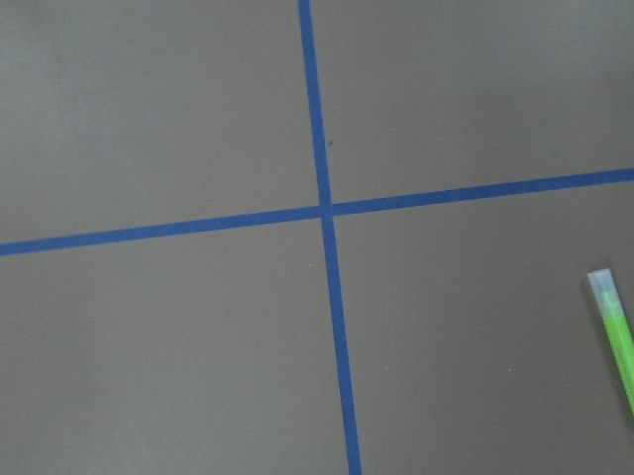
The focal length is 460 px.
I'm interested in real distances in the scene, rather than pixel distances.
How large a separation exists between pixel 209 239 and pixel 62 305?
0.135 m

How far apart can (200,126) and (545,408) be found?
1.188ft

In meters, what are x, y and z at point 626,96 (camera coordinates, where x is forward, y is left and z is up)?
(0.374, -0.253, 0.117)

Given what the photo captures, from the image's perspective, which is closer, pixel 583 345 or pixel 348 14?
pixel 583 345

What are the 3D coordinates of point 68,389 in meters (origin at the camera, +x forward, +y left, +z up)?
(0.381, 0.206, -0.125)

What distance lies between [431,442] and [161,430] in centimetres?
21.8

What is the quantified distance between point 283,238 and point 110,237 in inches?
5.75

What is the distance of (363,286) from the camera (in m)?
0.375

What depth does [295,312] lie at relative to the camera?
376 millimetres

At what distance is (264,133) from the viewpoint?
1.266 ft

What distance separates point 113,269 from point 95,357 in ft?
0.244

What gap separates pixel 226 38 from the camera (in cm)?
39.2

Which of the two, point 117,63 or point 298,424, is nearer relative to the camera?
point 298,424

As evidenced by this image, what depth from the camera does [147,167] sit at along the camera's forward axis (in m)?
0.388

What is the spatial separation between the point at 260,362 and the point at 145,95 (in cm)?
24.6

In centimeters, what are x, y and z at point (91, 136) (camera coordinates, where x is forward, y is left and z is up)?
(39.2, 19.2, 8.8)

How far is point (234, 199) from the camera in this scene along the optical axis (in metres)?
0.383

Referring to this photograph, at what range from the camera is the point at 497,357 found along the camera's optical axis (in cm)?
36.7

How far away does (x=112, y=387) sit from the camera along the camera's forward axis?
379 millimetres

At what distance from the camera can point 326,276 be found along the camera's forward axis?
37.6 centimetres

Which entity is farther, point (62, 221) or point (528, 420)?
point (62, 221)
